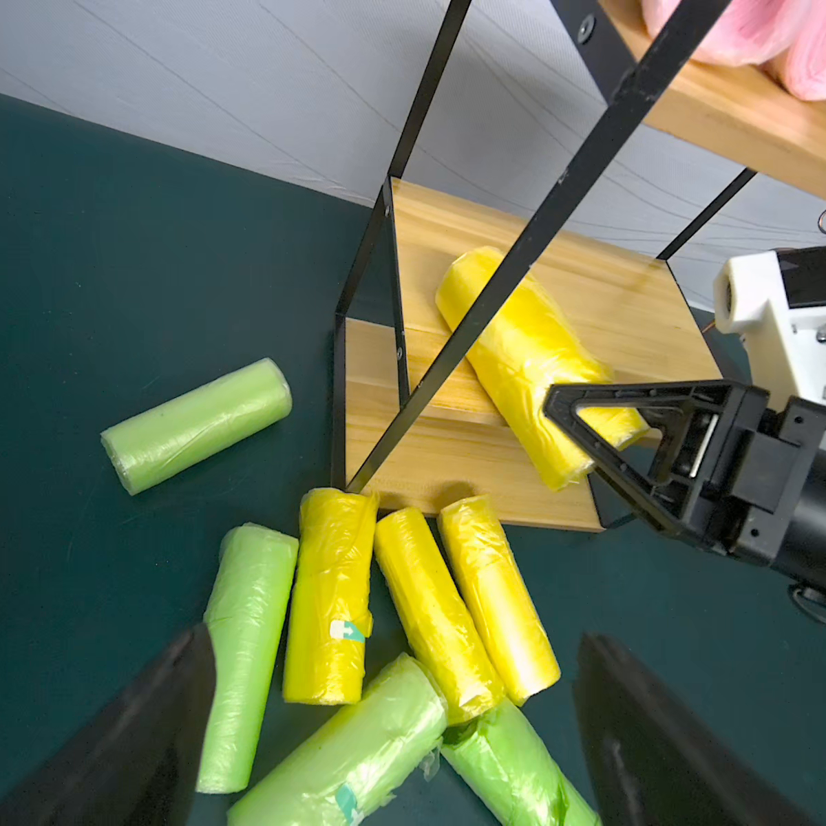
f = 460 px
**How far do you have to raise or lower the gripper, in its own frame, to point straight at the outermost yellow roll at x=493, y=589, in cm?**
down 19.5 centimetres

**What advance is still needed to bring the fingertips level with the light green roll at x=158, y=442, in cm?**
22.2 centimetres

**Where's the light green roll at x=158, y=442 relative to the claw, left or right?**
left

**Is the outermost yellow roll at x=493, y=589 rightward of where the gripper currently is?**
yes

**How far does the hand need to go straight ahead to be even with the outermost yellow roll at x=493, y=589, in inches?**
7.7 inches

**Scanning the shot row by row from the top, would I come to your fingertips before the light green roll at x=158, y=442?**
no

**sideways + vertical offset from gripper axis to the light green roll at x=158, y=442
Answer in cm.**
left 17.2 centimetres; down 8.7 centimetres

